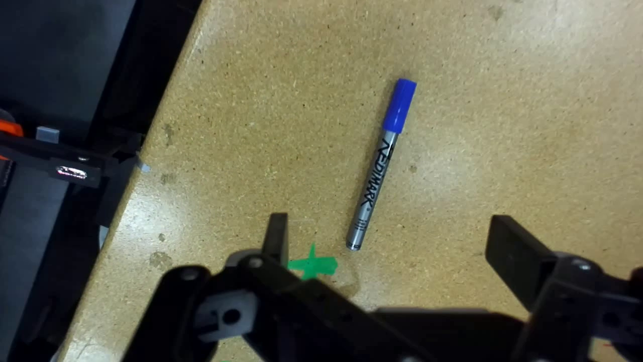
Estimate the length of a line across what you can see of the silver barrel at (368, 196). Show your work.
Physical span ≈ 12.0 cm
Edges: (351, 249), (390, 131)
Span in pixels = √((390 − 351)² + (249 − 131)²) = 124 px
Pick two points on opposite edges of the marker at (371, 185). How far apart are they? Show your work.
Physical span ≈ 16.8 cm
Edges: (351, 249), (407, 80)
Span in pixels = √((407 − 351)² + (249 − 80)²) = 178 px
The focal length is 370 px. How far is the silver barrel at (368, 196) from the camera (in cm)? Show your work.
Distance from the camera = focal length × physical span ÷ span in pixels = 370 × 12.0 ÷ 124 = 35.8 cm
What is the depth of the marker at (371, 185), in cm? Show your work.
Distance from the camera = focal length × physical span ÷ span in pixels = 370 × 16.8 ÷ 178 = 34.9 cm
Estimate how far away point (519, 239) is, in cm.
13.5
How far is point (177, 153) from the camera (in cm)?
32.2
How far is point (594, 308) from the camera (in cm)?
8.8
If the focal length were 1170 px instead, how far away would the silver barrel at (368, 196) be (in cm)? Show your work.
Distance from the camera = focal length × physical span ÷ span in pixels = 1170 × 12.0 ÷ 124 = 113.2 cm
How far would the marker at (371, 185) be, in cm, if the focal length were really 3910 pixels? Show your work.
Distance from the camera = focal length × physical span ÷ span in pixels = 3910 × 16.8 ÷ 178 = 369.0 cm
